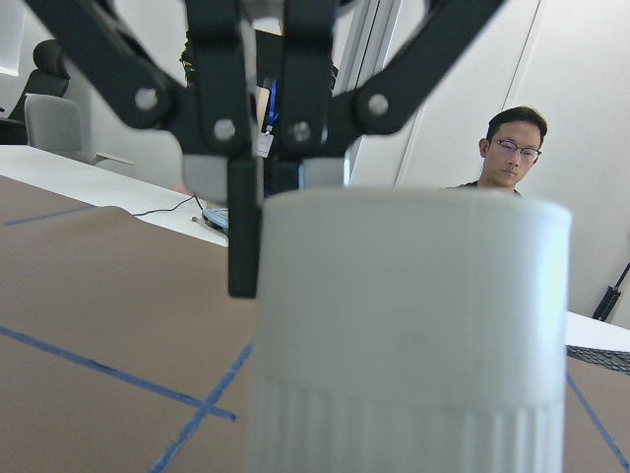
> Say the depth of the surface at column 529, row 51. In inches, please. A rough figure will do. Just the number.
91
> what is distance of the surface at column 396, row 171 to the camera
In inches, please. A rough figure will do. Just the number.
99
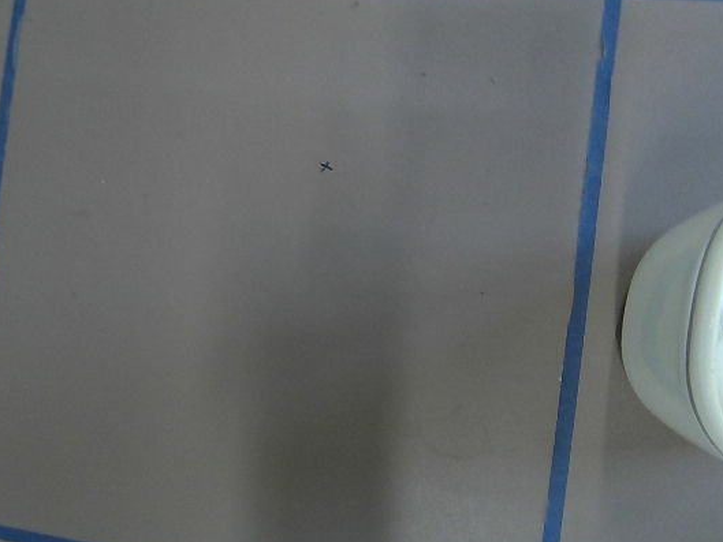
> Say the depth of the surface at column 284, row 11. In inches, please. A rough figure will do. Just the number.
17
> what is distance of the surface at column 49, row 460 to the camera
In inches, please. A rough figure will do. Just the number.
17
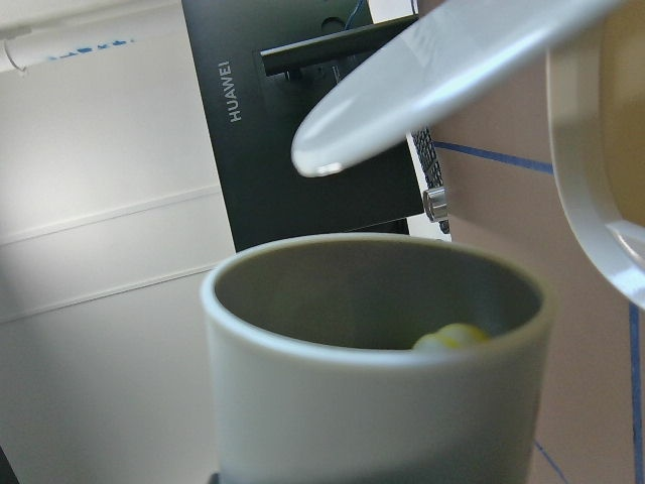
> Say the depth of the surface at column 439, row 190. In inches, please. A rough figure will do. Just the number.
30
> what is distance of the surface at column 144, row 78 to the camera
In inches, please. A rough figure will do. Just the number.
94
